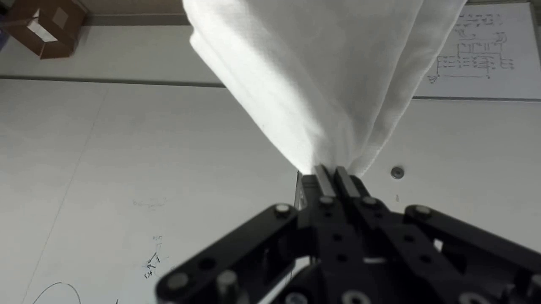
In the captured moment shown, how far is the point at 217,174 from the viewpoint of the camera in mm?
1527

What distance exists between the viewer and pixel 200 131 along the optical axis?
5.398 ft

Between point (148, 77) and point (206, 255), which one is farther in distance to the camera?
point (148, 77)

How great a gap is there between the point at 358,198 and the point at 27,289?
189.2 centimetres

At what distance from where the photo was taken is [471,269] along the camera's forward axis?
10.3 cm

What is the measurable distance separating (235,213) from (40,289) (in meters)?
0.982

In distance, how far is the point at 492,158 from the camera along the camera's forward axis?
1.338 m

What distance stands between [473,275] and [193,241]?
1423mm

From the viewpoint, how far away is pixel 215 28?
6.35 inches

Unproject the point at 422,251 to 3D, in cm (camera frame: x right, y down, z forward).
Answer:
(4.5, 2.9, 9.2)

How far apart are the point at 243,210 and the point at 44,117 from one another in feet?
4.551

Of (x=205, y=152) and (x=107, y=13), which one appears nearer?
(x=205, y=152)

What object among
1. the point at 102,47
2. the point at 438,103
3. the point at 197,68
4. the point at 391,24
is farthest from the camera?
the point at 102,47

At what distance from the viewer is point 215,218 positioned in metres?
1.439

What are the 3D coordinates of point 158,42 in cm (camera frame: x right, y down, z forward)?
(-71.1, -70.4, 197.7)

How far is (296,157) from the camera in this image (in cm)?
17.6

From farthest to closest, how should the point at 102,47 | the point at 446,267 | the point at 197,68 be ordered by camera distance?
the point at 102,47, the point at 197,68, the point at 446,267

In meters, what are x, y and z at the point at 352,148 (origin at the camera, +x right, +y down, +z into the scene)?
(0.045, -0.002, 0.170)

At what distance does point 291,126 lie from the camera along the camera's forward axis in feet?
0.562

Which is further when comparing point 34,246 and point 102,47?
point 102,47

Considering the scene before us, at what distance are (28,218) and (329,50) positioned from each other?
6.443ft

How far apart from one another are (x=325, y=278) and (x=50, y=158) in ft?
6.757

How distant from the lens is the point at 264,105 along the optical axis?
0.174m
